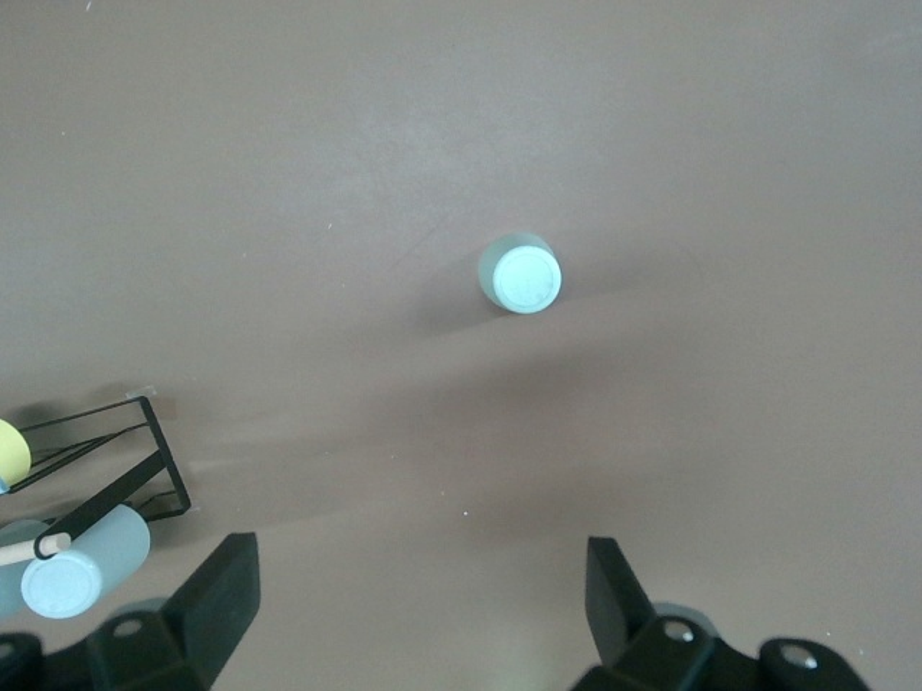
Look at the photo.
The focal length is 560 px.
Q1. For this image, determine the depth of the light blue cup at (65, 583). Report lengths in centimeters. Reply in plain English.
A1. From the viewpoint of this photo, the light blue cup at (65, 583) is 43.1 centimeters away.

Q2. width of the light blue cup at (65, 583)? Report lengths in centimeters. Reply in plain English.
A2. In reality, the light blue cup at (65, 583) is 4.8 centimeters wide.

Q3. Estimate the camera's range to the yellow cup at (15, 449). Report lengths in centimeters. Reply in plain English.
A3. The photo places the yellow cup at (15, 449) at a depth of 48.3 centimeters.

